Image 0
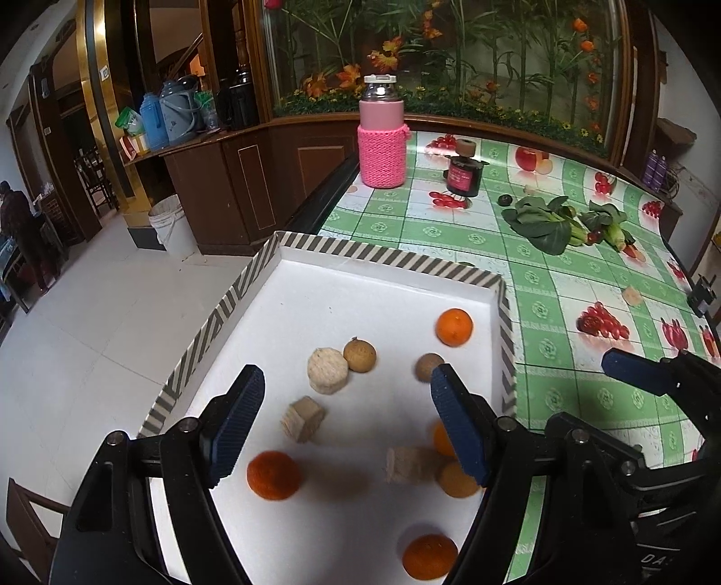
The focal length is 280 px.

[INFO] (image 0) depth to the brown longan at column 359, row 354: 19.2 centimetres.
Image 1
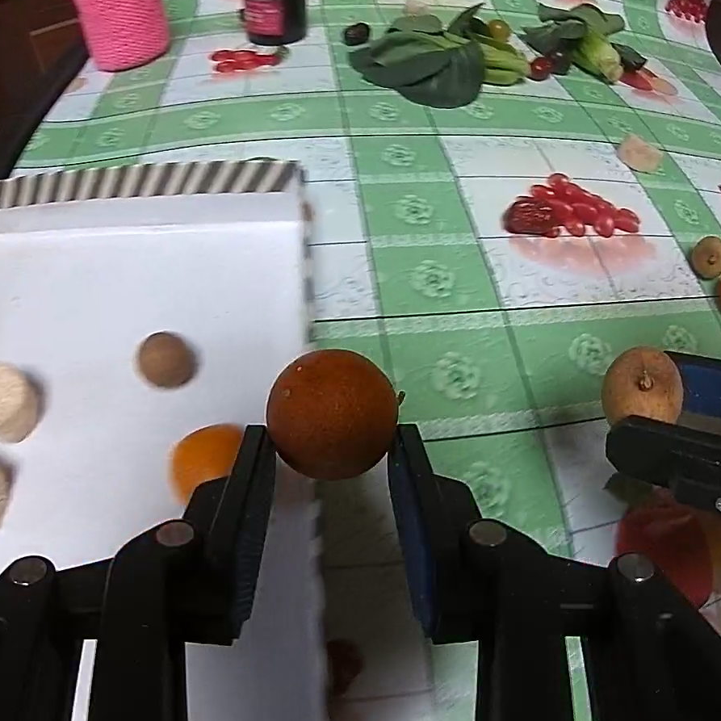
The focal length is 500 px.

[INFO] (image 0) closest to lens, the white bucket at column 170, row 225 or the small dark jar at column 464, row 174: The small dark jar.
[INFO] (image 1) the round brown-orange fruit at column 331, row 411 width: 3.0 centimetres.
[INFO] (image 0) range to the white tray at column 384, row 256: 25.0 centimetres.
